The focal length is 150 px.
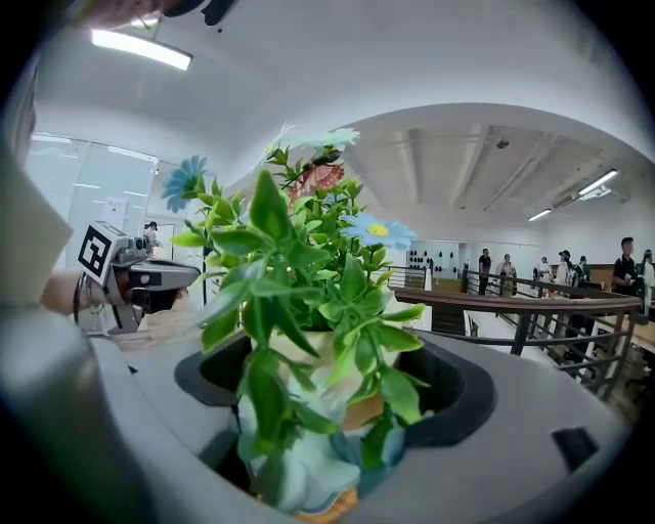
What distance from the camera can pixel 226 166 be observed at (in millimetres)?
2174

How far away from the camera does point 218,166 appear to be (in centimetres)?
206.8

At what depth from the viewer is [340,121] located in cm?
100.9

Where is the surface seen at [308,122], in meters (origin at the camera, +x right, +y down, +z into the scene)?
(-0.190, -1.334, 1.229)

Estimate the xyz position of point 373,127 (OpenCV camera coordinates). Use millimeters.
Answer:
(346, -1005, 958)

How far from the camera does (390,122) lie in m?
0.875

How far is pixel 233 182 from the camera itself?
1.986m

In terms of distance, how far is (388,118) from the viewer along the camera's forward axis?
84.0cm

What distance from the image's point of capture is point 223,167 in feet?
7.007

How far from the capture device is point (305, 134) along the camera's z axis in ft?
4.003

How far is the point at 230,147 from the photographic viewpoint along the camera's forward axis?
2.167 meters
